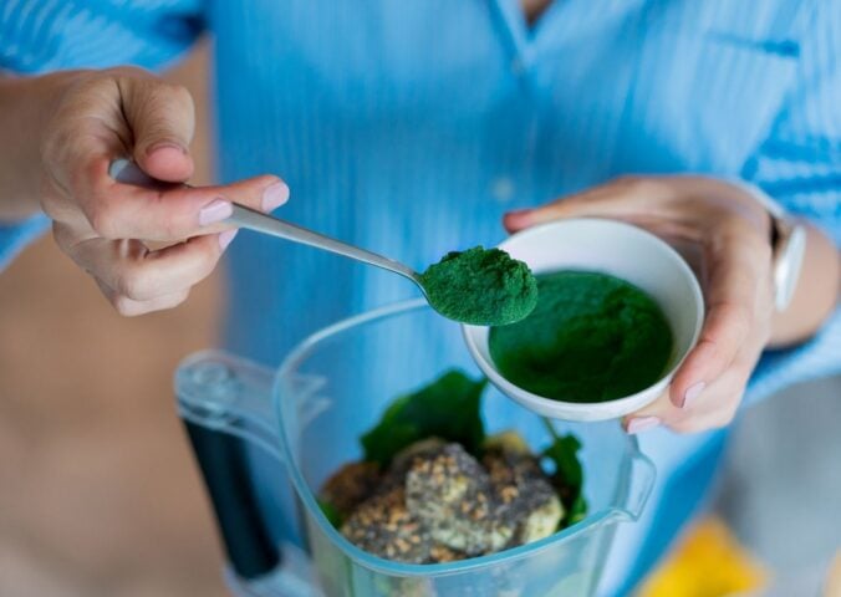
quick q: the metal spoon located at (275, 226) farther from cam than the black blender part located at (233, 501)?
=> no
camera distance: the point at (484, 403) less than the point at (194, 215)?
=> no
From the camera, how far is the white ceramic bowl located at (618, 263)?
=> 56.7 cm
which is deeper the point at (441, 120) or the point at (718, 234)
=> the point at (441, 120)
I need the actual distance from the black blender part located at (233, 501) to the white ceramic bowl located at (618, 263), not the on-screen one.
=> 20.0 cm
